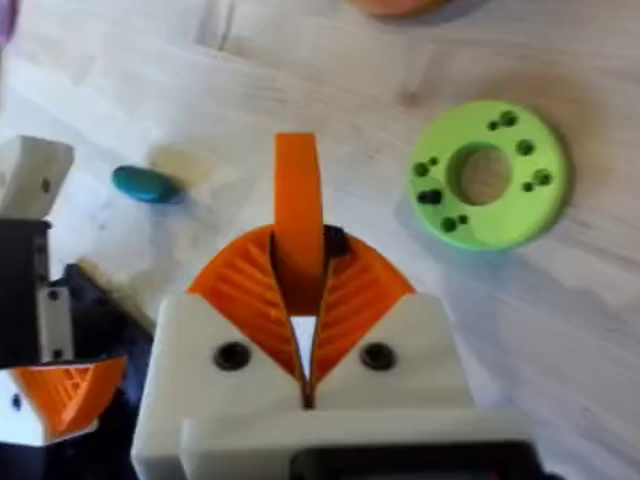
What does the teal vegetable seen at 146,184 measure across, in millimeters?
Best guess: 33 mm.

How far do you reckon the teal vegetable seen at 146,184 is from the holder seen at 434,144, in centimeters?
I get 27.7 cm.

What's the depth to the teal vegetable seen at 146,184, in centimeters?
Roughly 46.3 cm.

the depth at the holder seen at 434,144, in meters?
Its depth is about 0.311 m.

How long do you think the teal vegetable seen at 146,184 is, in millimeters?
Estimated 72 mm.

